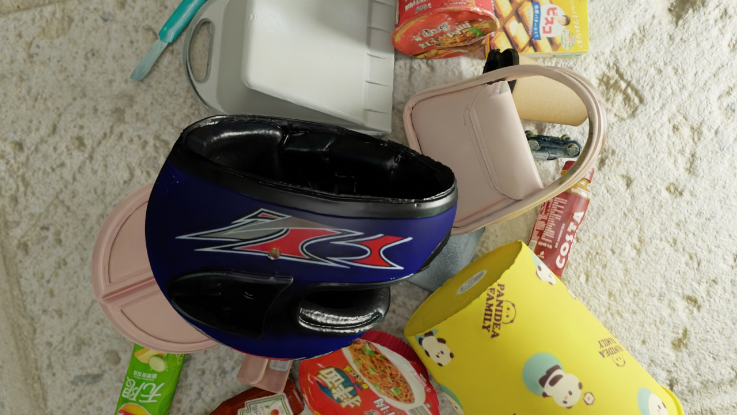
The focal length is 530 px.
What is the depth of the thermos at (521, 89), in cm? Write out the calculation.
Edge pixels: (487, 54), (579, 125)
Real span parallel to the image plane ≈ 15.6 cm
Span in pixels = sqrt((579 - 487)^2 + (125 - 54)^2) = 116 px
Distance from the camera = focal length * real span / span in pixels = 530 * 15.6 / 116 = 71.3 cm
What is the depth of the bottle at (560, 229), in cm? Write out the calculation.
Edge pixels: (593, 169), (554, 273)
Real span parallel to the image plane ≈ 15.3 cm
Span in pixels = sqrt((593 - 554)^2 + (273 - 169)^2) = 111 px
Distance from the camera = focal length * real span / span in pixels = 530 * 15.3 / 111 = 73.1 cm
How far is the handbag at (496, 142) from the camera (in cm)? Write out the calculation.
Edge pixels: (409, 146), (593, 85)
Real span parallel to the image plane ≈ 23.6 cm
Span in pixels = sqrt((593 - 409)^2 + (146 - 85)^2) = 194 px
Distance from the camera = focal length * real span / span in pixels = 530 * 23.6 / 194 = 64.5 cm
